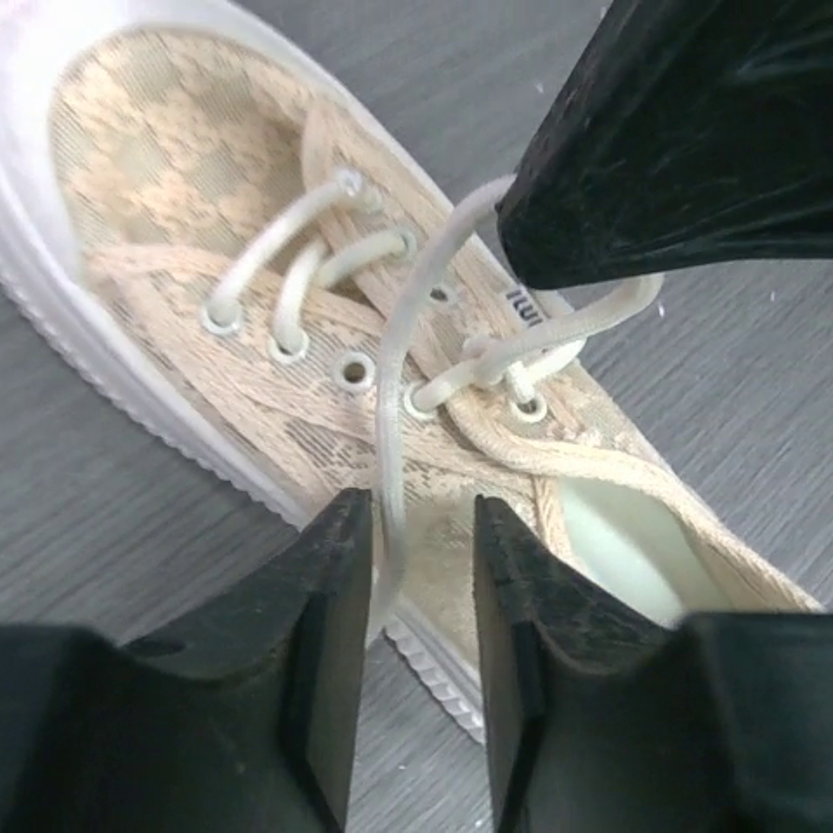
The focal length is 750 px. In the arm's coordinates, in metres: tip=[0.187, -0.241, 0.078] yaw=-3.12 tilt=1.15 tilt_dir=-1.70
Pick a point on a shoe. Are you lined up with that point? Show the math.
Shoe: pixel (209, 224)
Spot straight below the gripper: (415, 512)
Error right in the image ≈ -0.045 m
Error up in the image ≈ 0.068 m
Image right, in the arm's axes = (cos(yaw), sin(yaw)) = (cos(-3.12), sin(-3.12)) = (-1.000, -0.022)
Image up, in the arm's axes = (-sin(yaw), cos(yaw)) = (0.022, -1.000)
Move = error right × image right + error up × image up = -0.045 × (-1.000, -0.022) + 0.068 × (0.022, -1.000) = (0.046, -0.067) m
Goal = tip + move = (0.187, -0.241) + (0.046, -0.067) = (0.233, -0.308) m
Length of the move = √(0.046² + (-0.067)²) = 0.081 m
Lined up (within 0.02 m)? 0.081 ≥ 0.02, so no
